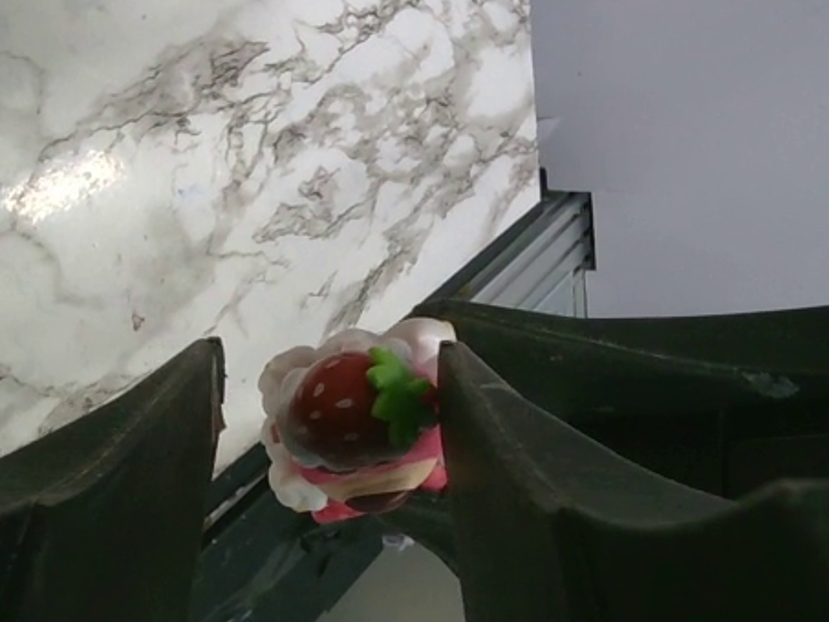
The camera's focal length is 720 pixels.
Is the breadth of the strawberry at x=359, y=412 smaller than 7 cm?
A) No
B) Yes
B
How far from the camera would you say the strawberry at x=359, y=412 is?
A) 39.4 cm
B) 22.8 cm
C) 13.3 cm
C
